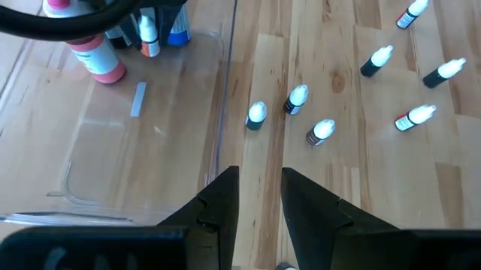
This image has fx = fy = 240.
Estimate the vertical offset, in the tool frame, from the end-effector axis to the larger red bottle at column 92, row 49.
up by 5.6 centimeters
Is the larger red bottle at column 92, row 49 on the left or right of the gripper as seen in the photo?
left
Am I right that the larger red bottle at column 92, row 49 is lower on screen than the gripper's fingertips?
no
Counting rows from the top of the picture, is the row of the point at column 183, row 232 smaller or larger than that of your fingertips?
larger
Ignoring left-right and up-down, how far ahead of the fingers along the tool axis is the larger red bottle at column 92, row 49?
14.8 centimeters
